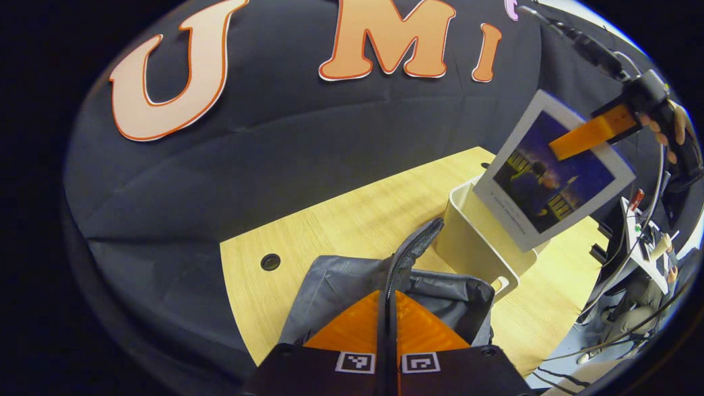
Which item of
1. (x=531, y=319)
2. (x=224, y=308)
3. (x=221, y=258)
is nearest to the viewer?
(x=531, y=319)

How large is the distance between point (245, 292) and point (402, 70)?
29.25 inches

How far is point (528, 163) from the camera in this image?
0.776 feet

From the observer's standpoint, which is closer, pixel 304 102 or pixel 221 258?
pixel 304 102

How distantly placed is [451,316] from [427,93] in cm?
64.8

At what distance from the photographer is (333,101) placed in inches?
17.44

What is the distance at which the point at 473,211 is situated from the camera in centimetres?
45.6

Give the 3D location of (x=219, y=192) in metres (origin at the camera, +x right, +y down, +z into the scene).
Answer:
(-0.326, -0.018, 0.455)

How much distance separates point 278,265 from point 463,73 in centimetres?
85.4

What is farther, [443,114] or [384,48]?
[443,114]

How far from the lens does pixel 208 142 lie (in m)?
0.360

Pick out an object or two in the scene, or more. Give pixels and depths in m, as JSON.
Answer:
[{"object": "white bookshelf", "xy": [475, 244], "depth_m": 0.357}, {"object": "book", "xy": [552, 182], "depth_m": 0.202}, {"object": "grey schoolbag", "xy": [343, 283], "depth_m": 0.419}]

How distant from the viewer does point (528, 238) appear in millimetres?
262

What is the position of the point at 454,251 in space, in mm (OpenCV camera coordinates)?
(227, 136, 427)

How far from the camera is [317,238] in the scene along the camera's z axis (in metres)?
0.566

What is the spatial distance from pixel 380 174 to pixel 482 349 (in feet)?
2.228

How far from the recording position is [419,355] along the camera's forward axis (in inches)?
2.33

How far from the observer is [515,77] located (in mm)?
625
